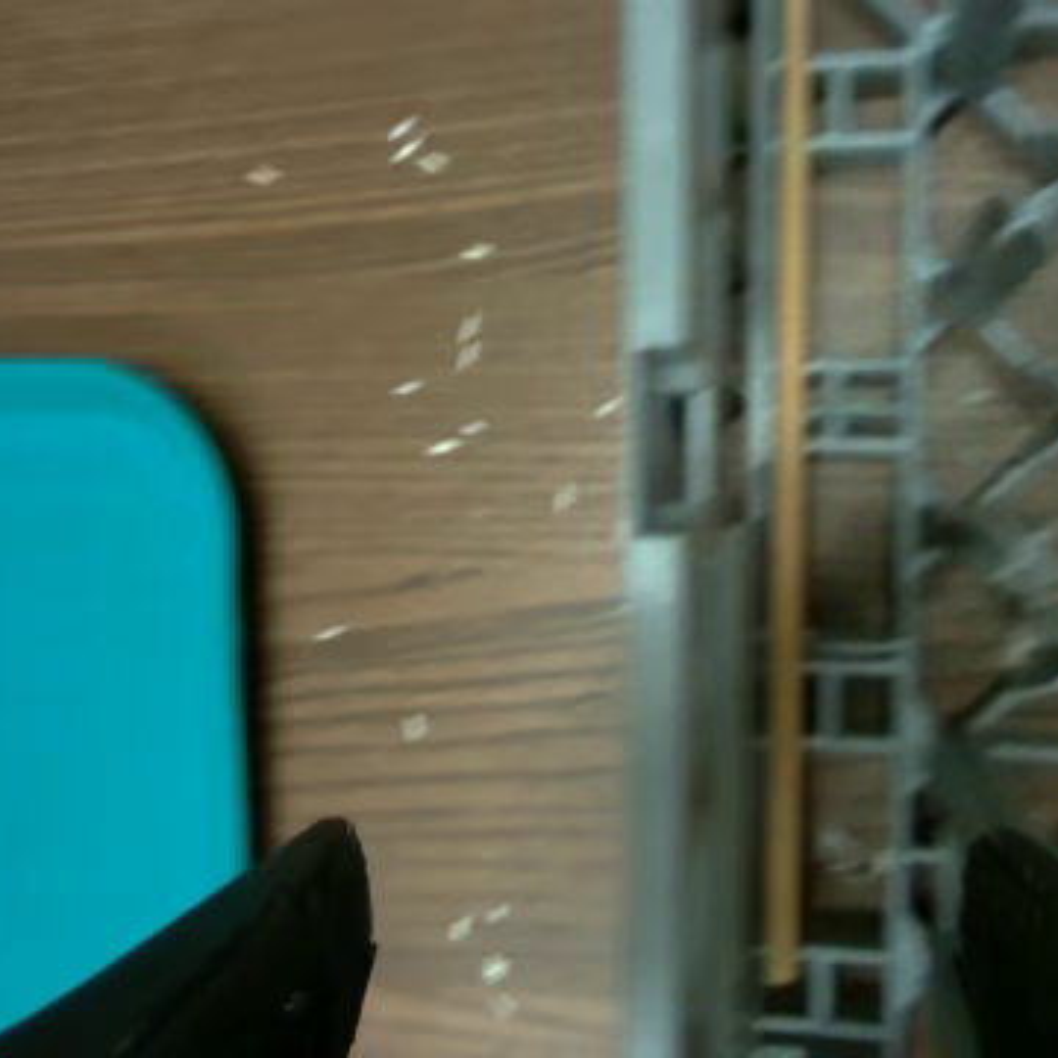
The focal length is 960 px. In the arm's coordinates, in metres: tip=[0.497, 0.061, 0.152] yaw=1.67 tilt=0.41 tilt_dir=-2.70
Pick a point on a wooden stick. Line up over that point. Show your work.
Wooden stick: pixel (783, 847)
Where the gripper would land: (726, 699)
Gap right in the image ≈ 0.009 m
Gap up in the image ≈ -0.048 m
Image right, in the arm's axes = (cos(yaw), sin(yaw)) = (cos(1.67), sin(1.67)) = (-0.099, 0.995)
Image up, in the arm's axes = (-sin(yaw), cos(yaw)) = (-0.995, -0.099)
Move = gap right * image right + gap up * image up = 0.009 * (-0.099, 0.995) + (-0.048) * (-0.995, -0.099) = (0.047, 0.014) m
Target = tip + move = (0.497, 0.061) + (0.047, 0.014) = (0.544, 0.075) m
Distance to move = sqrt(0.047^2 + 0.014^2) = 0.049 m
Already lined up (within 0.02 m)? 0.049 >= 0.02, so no
